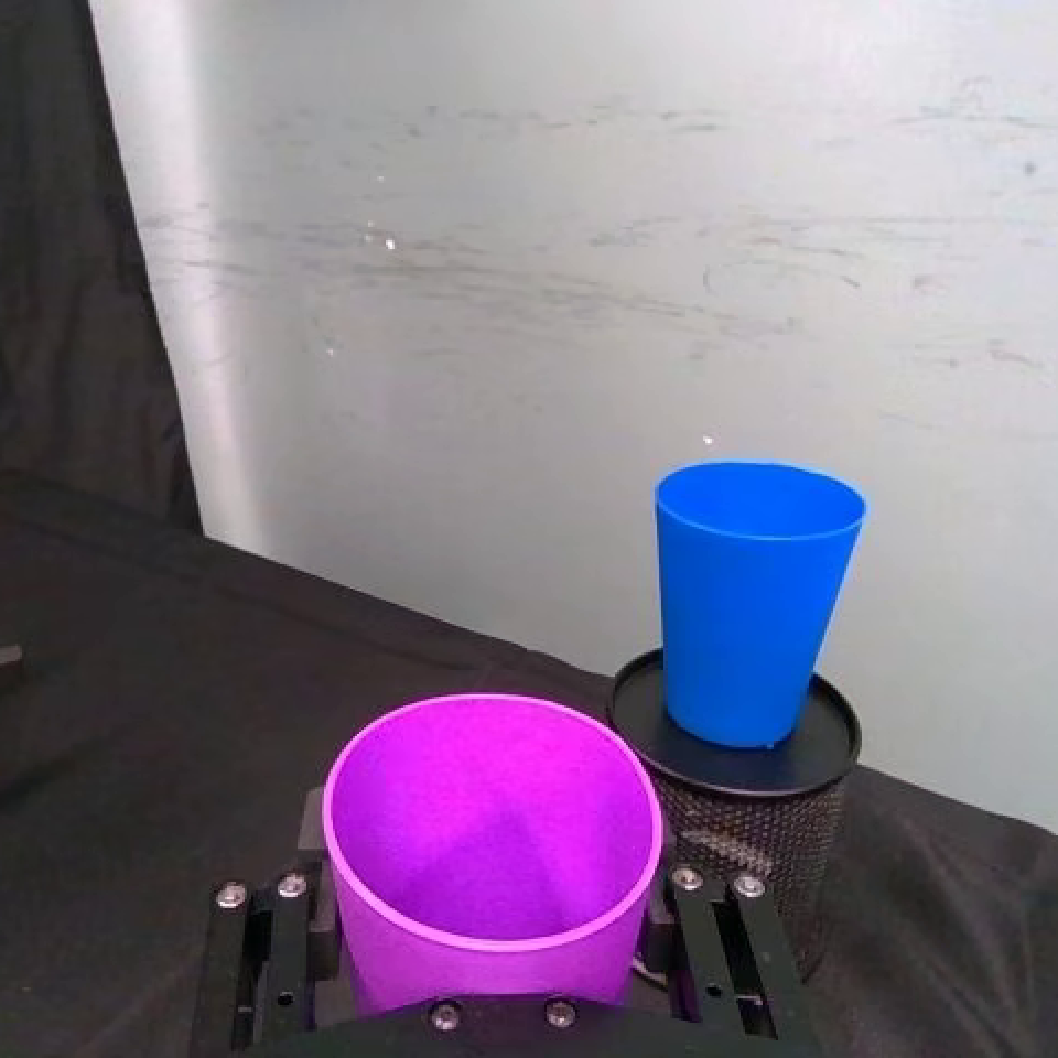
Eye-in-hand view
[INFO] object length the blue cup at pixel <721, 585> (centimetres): 9.5
